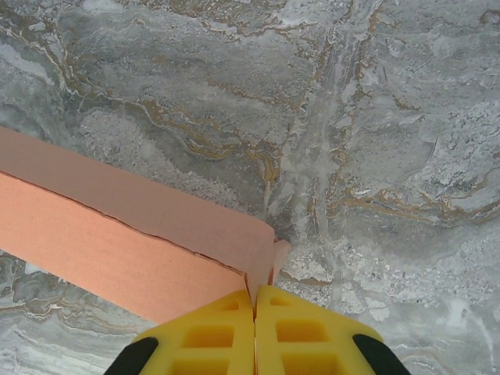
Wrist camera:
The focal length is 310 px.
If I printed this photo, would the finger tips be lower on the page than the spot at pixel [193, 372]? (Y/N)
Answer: N
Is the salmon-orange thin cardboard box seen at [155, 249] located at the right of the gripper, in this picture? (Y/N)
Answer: N
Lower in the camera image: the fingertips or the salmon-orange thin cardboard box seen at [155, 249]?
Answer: the fingertips
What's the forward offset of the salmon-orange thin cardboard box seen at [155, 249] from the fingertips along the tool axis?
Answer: 0.7 inches
